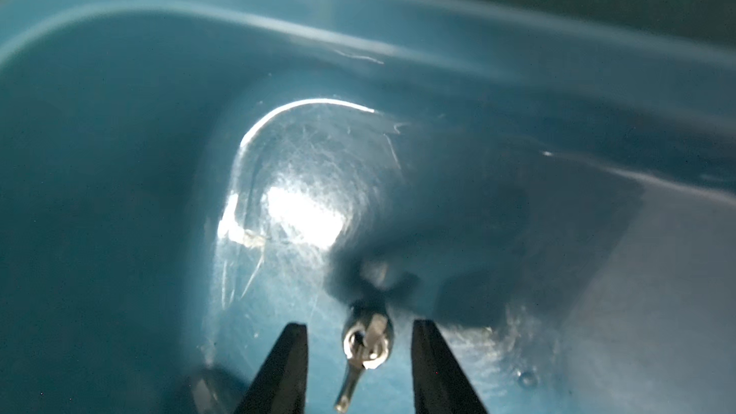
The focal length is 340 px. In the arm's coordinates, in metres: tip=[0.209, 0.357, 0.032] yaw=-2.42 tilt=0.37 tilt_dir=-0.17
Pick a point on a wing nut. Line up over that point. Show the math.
Wing nut: at (365, 343)
Where the gripper would land: (364, 311)
Offset right in the picture ≈ 0.001 m
Offset up in the picture ≈ -0.009 m
Picture right, in the arm's axes = (cos(yaw), sin(yaw)) = (cos(-2.42), sin(-2.42)) = (-0.751, -0.661)
Picture up, in the arm's axes = (-sin(yaw), cos(yaw)) = (0.661, -0.751)
Move = offset right × picture right + offset up × picture up = 0.001 × (-0.751, -0.661) + (-0.009) × (0.661, -0.751) = (-0.007, 0.006) m
New position = tip + move = (0.209, 0.357) + (-0.007, 0.006) = (0.202, 0.363) m
Length of the move = √((-0.007)² + 0.006²) = 0.009 m
Lined up before the move (within 0.02 m)? 0.009 < 0.02, so yes
